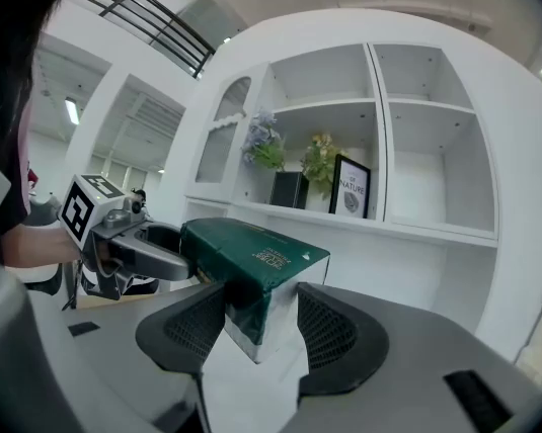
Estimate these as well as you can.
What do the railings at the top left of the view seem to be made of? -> Metal
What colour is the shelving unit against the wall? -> White
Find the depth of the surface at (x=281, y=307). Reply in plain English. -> The camera is 0.103 metres from the surface at (x=281, y=307).
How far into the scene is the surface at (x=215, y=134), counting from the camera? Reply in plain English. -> The depth is 0.570 metres.
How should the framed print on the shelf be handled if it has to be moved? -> Hold its frame and keep it upright
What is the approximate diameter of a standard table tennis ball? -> A standard table tennis ball is about 40 millimetres in diameter.
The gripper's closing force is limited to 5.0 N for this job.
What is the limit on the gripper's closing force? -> The closing force is limited to 5.0 N.
